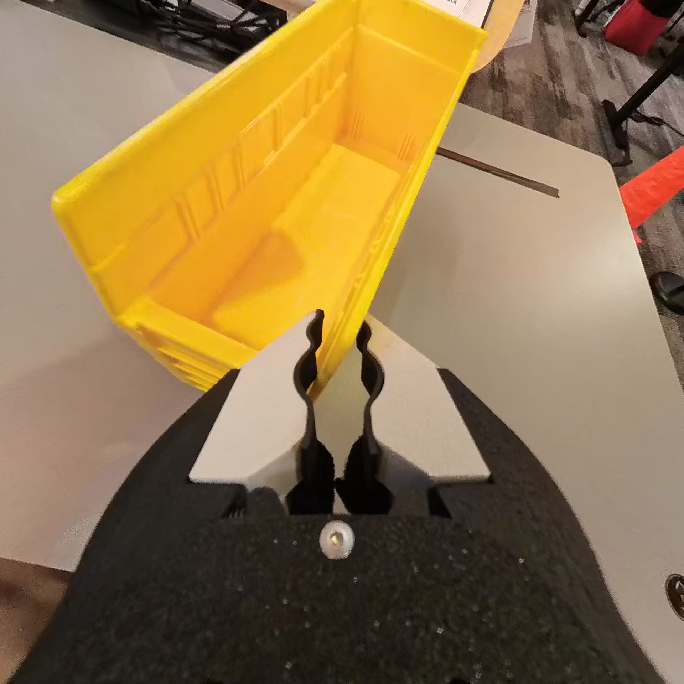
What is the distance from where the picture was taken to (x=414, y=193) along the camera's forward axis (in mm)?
141

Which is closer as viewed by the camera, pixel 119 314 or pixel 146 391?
pixel 119 314

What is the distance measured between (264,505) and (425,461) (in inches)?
1.44

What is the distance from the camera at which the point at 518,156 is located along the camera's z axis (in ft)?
1.646

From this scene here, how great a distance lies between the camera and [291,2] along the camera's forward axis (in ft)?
0.984

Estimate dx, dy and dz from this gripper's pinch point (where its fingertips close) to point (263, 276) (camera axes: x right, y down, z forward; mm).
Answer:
(-60, -35, 69)

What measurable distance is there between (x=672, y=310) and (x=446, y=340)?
6.160 feet

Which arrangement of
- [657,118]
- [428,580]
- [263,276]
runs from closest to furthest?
1. [428,580]
2. [263,276]
3. [657,118]

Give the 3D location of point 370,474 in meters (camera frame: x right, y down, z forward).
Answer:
(0.024, 0.112, 0.242)

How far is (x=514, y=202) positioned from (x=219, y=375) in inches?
19.75

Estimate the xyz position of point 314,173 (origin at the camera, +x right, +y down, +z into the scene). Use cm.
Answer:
(-2.6, -16.0, 27.3)

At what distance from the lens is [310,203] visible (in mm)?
260

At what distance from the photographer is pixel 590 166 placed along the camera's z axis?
537mm

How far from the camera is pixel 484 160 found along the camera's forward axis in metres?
0.474

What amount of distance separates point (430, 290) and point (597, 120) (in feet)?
9.532

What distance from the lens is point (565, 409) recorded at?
312 mm

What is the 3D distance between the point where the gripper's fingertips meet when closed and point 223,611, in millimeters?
124

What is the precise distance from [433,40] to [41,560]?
18.18 inches

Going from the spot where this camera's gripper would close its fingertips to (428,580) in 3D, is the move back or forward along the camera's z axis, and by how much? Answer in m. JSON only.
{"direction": "back", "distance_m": 0.107}

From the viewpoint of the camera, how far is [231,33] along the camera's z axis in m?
0.438

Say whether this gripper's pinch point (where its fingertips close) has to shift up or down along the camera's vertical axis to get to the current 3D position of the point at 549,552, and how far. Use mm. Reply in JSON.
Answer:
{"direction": "down", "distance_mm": 53}

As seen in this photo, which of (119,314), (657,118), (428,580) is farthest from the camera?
(657,118)

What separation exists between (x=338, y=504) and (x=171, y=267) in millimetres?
208

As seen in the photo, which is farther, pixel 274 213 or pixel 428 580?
pixel 274 213

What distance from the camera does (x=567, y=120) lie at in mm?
1978

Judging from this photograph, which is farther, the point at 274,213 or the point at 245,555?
the point at 274,213

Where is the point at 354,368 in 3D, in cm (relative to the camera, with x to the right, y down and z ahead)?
(1.2, 2.6, 28.2)
